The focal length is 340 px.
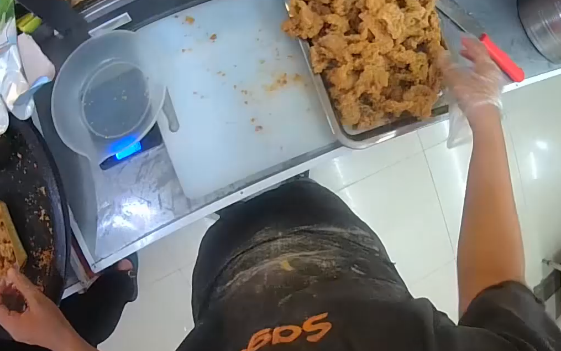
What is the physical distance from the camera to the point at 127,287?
1272 mm

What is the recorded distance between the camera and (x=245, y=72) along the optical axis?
0.490 metres

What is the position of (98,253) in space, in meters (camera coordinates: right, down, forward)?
(-0.300, 0.113, 0.484)

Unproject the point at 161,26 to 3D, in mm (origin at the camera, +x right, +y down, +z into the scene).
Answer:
(-191, -232, 472)

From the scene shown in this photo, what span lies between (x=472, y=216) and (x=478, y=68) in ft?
0.677

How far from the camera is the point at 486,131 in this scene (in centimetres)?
38.5

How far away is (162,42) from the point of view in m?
0.471

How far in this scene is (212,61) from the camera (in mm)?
484

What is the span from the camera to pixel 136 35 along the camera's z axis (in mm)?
458

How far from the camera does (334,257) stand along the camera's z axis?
0.374 metres

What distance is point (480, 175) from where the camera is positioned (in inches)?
15.08

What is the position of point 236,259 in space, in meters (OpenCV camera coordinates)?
(-0.057, 0.104, 0.420)

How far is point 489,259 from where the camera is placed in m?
0.342
